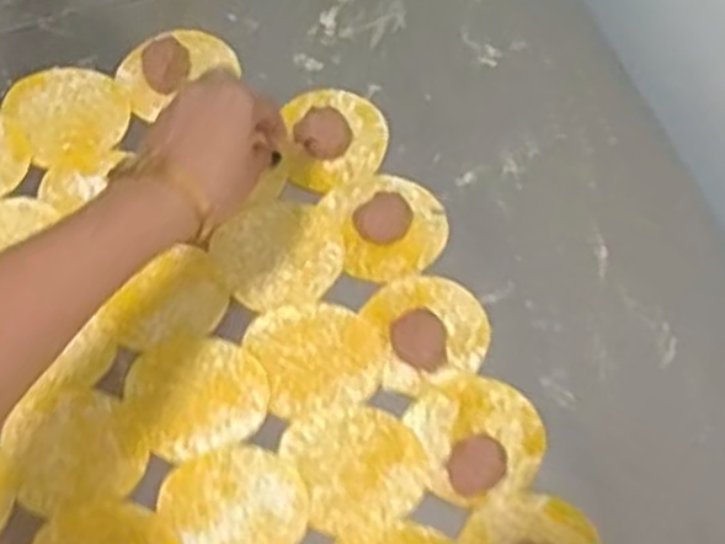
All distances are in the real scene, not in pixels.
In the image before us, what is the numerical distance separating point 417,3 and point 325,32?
0.076 m

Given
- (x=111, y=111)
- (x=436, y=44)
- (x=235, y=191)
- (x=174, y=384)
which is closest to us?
(x=235, y=191)

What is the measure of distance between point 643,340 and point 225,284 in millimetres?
270

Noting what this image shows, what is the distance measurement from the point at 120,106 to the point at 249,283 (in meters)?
0.161

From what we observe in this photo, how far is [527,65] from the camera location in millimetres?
729

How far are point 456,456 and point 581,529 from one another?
83 millimetres

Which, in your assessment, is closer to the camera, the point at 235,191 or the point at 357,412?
the point at 235,191

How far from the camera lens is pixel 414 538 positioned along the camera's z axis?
550 mm

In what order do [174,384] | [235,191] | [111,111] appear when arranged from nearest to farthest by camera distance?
1. [235,191]
2. [174,384]
3. [111,111]

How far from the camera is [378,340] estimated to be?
610 mm

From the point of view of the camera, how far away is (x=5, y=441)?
1.756 ft

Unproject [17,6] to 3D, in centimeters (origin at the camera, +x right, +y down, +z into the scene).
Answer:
(-25.7, -19.6, 69.8)

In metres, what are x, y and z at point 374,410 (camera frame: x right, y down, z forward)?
(0.006, 0.086, 0.585)

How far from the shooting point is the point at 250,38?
0.718 m

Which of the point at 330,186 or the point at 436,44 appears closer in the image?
the point at 330,186

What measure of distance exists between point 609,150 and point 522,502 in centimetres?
27.2

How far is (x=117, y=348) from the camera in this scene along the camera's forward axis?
575 millimetres

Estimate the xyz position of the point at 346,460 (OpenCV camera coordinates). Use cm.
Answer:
(-1.1, 11.5, 56.6)

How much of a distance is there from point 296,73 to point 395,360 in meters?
0.233

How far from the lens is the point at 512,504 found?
0.570 meters

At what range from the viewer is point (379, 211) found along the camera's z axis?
25.53 inches

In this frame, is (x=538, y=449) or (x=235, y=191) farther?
(x=538, y=449)

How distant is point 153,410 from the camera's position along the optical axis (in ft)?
1.843
